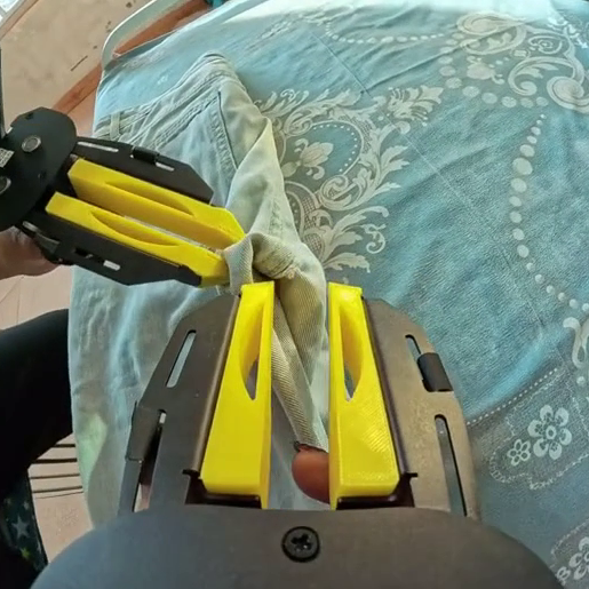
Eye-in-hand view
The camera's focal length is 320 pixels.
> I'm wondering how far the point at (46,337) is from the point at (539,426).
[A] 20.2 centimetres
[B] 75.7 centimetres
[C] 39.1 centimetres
[B]
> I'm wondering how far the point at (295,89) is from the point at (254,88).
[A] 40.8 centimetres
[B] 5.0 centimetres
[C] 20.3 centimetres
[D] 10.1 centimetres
[D]
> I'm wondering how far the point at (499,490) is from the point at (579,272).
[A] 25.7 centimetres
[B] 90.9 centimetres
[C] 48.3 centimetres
[A]
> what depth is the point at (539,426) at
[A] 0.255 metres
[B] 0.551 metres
[A]
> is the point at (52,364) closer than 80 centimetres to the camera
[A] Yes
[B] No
[A]
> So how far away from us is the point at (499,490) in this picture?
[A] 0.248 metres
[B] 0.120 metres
[A]
